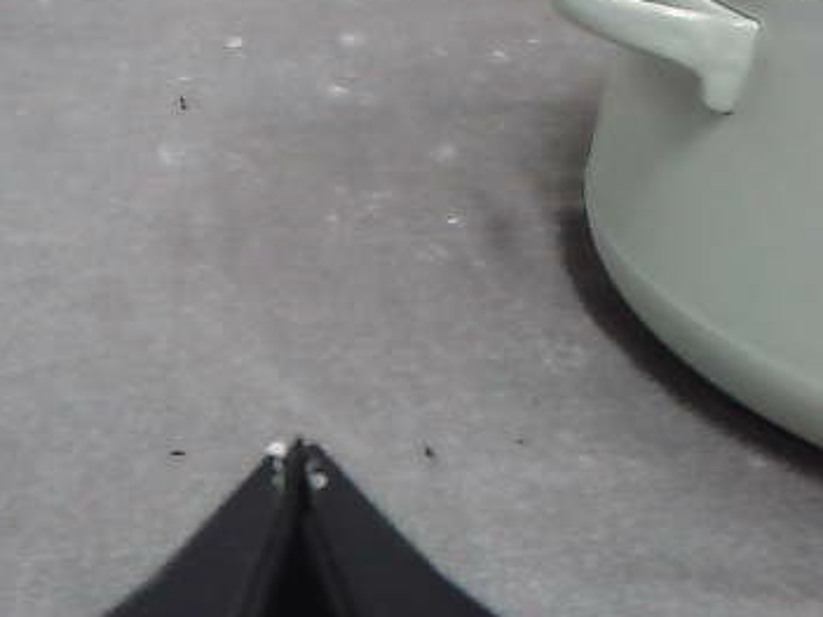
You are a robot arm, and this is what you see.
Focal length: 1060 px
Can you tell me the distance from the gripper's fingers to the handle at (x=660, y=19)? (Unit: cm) Around 18.6 cm.
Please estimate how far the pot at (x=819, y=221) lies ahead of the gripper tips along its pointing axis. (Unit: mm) Around 135 mm.
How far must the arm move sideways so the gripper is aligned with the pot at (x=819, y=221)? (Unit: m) 0.128 m right.
